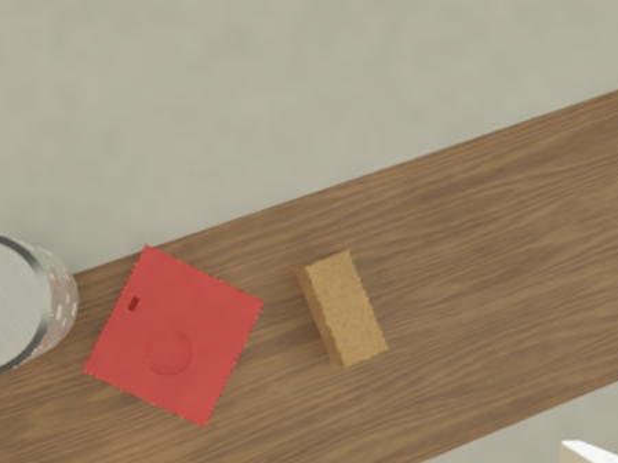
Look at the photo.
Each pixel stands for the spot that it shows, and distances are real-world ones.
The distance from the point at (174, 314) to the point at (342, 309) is 11.1 centimeters.
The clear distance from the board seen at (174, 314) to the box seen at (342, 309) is 2.9 centimeters.
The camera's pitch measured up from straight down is 13 degrees.
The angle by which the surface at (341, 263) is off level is 0 degrees.
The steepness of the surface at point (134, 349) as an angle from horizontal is 0 degrees.
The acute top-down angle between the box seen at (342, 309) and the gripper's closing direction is 67 degrees.
